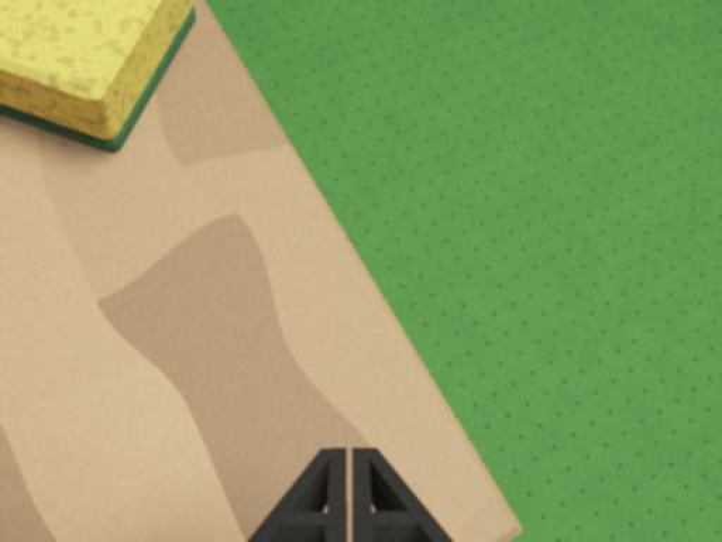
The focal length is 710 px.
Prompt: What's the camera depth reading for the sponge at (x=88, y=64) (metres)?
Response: 0.178 m.

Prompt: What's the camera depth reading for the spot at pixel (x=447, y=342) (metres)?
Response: 1.065 m.

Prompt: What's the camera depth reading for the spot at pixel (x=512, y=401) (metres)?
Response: 1.040 m.

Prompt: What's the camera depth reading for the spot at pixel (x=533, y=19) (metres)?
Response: 1.344 m.

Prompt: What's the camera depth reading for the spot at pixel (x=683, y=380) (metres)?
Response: 1.085 m.

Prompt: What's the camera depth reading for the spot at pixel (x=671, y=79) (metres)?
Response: 1.324 m.

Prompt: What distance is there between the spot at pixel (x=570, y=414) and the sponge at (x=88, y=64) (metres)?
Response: 0.978 m.

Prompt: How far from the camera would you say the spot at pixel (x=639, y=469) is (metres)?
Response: 1.022 m.

